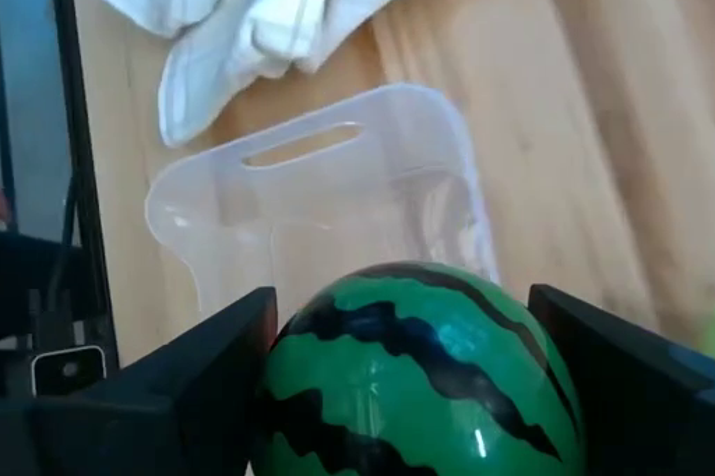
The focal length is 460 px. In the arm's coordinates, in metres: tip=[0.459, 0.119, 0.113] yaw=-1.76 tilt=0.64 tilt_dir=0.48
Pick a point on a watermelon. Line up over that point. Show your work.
Watermelon: pixel (419, 360)
Going straight down, the gripper lands at: (408, 307)
Gap right in the picture ≈ 0.015 m
Gap up in the picture ≈ -0.005 m
Picture right, in the arm's axes = (cos(yaw), sin(yaw)) = (cos(-1.76), sin(-1.76)) = (-0.188, -0.982)
Picture up, in the arm's axes = (-sin(yaw), cos(yaw)) = (0.982, -0.188)
Move = gap right * picture right + gap up * picture up = 0.015 * (-0.188, -0.982) + (-0.005) * (0.982, -0.188) = (-0.008, -0.014) m
Goal = tip + move = (0.459, 0.119) + (-0.008, -0.014) = (0.451, 0.105) m
Distance to move = sqrt((-0.008)^2 + (-0.014)^2) = 0.016 m
Lined up already (within 0.02 m)? 0.016 < 0.02, so yes
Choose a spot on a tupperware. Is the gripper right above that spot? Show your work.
Tupperware: pixel (327, 198)
Going straight down, the gripper lands at: (408, 307)
Gap right in the picture ≈ -0.087 m
Gap up in the picture ≈ 0.055 m
Picture right, in the arm's axes = (cos(yaw), sin(yaw)) = (cos(-1.76), sin(-1.76)) = (-0.188, -0.982)
Picture up, in the arm's axes = (-sin(yaw), cos(yaw)) = (0.982, -0.188)
Move = gap right * picture right + gap up * picture up = -0.087 * (-0.188, -0.982) + 0.055 * (0.982, -0.188) = (0.070, 0.075) m
Goal = tip + move = (0.459, 0.119) + (0.070, 0.075) = (0.529, 0.194) m
Distance to move = sqrt(0.070^2 + 0.075^2) = 0.103 m
Lined up (within 0.02 m)? 0.103 >= 0.02, so no
